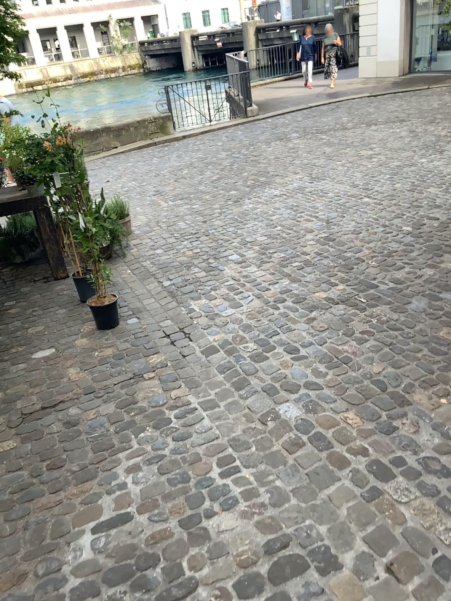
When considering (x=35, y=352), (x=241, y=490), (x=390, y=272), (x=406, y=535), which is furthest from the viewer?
(x=390, y=272)

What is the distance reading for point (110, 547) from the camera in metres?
1.78

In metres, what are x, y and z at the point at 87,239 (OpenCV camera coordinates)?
(-0.90, -0.36, 3.26)

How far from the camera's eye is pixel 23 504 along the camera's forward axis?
2008 millimetres

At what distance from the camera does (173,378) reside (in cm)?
276

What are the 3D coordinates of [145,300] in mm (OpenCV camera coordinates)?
(-591, 49, 3746)

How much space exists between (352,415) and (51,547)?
1.33 metres

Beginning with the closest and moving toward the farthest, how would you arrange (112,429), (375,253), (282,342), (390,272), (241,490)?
(241,490), (112,429), (282,342), (390,272), (375,253)

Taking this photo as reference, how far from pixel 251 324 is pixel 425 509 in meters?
1.62

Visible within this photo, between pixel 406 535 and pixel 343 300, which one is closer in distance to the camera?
pixel 406 535

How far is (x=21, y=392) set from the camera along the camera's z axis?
110 inches

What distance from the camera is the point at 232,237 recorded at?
468 centimetres

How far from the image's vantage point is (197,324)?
10.8 feet

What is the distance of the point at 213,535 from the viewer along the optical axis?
5.82 feet

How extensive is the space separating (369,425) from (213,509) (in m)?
0.77

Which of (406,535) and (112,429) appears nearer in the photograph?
(406,535)

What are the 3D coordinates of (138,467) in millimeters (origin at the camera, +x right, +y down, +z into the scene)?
(-366, 739, 2131)

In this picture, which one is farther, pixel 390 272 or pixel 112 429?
pixel 390 272

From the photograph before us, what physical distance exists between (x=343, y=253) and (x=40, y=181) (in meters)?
2.34

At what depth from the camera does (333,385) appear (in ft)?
8.14

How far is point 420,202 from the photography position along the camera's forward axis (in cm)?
482

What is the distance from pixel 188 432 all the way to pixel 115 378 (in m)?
0.69

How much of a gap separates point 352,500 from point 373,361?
931mm
